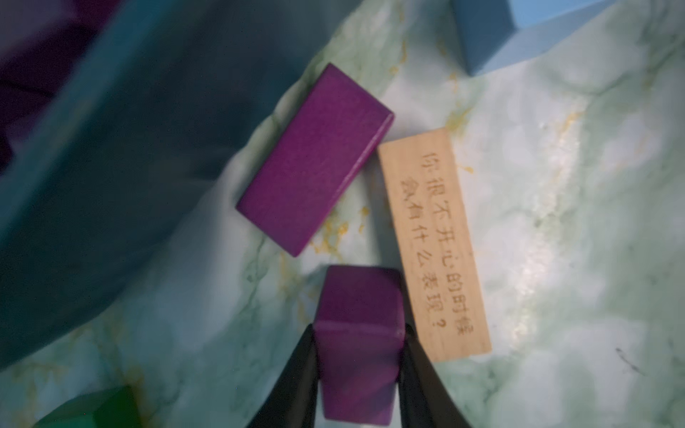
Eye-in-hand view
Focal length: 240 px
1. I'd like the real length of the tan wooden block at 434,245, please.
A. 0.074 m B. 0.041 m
A. 0.074 m
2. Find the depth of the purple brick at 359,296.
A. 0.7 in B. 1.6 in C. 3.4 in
C. 3.4 in
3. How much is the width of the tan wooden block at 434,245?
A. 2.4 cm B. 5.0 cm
A. 2.4 cm
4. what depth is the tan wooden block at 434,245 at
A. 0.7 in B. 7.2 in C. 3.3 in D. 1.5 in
C. 3.3 in
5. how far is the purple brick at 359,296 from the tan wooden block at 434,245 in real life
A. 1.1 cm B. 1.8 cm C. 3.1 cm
C. 3.1 cm
